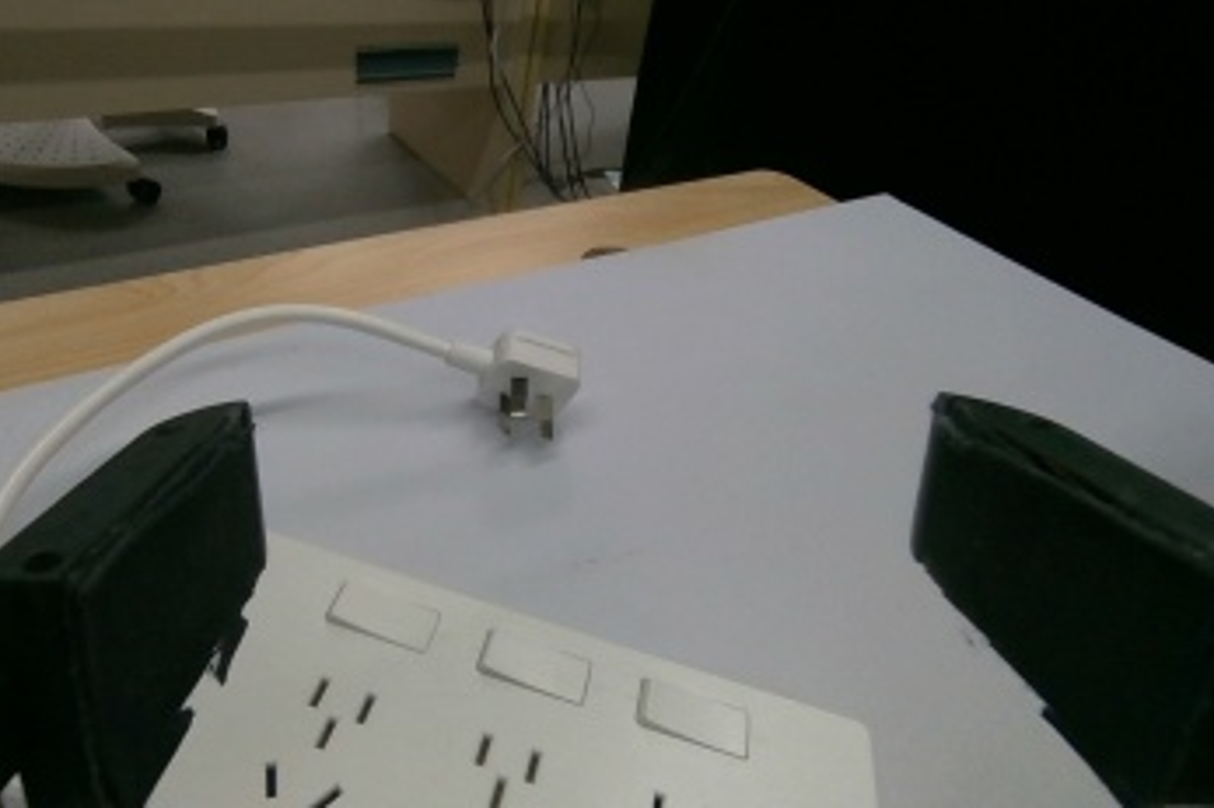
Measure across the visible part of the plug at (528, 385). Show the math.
Real size ~ 5.0 cm
Edges: (450, 363), (571, 398)
Size in pixels = sqrt((571 - 450)**2 + (398 - 363)**2) = 126 px
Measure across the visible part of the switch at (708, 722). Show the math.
Real size ~ 2.9 cm
Edges: (640, 699), (746, 735)
Size in pixels = sqrt((746 - 640)**2 + (735 - 699)**2) = 112 px
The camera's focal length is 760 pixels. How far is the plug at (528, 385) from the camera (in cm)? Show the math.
Depth = focal length * real size / size in pixels = 760 * 5.0 / 126 = 30.2 cm
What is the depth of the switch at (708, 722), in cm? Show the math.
Depth = focal length * real size / size in pixels = 760 * 2.9 / 112 = 19.7 cm
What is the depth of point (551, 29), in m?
1.526
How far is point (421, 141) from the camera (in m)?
2.019
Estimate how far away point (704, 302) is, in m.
0.416
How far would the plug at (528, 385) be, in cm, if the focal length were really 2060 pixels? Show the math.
Depth = focal length * real size / size in pixels = 2060 * 5.0 / 126 = 81.7 cm
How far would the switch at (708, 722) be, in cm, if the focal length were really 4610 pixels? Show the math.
Depth = focal length * real size / size in pixels = 4610 * 2.9 / 112 = 119.4 cm
